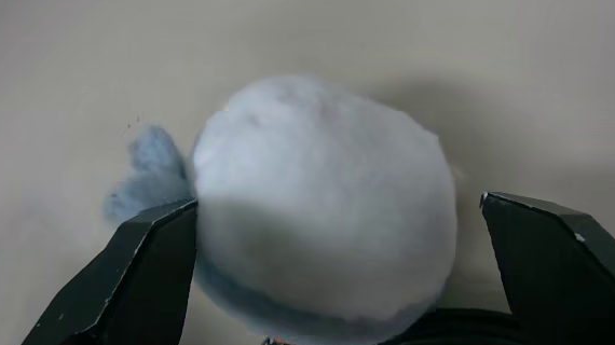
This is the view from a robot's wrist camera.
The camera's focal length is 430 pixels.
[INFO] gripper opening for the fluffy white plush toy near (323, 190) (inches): 2.3
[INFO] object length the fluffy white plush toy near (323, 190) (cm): 9.3
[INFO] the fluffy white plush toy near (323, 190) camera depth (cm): 8.8
